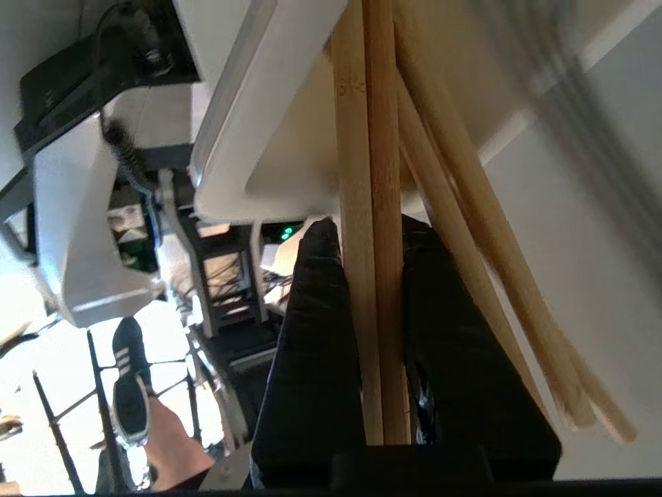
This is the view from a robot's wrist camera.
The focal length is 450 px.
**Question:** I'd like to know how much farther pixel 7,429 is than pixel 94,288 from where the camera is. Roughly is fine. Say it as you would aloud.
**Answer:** One hundred twelve centimetres

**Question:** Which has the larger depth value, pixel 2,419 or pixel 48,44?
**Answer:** Pixel 2,419

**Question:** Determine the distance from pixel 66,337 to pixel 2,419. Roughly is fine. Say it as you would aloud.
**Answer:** Seventy-two centimetres

